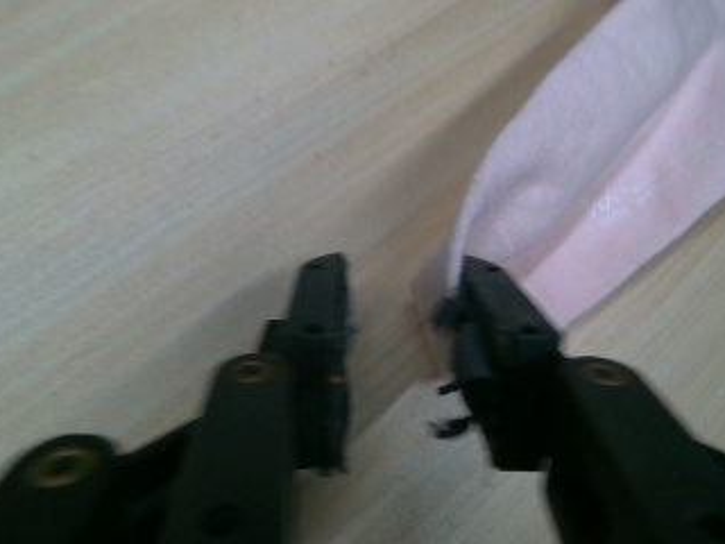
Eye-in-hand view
Question: Does the spot at (220, 155) sit beyond the 2 inches mark from the camera?
A. No
B. Yes
Answer: B

Question: Find the distance between the spot at (343, 198) and the camera.
A. 8.8 inches
B. 4.9 inches
C. 15.6 inches
D. 2.8 inches
Answer: B

Question: Judging from the image, how far is the spot at (182, 85) from the spot at (642, 162)?
A. 5.1 inches
B. 1.1 inches
C. 2.4 inches
Answer: A

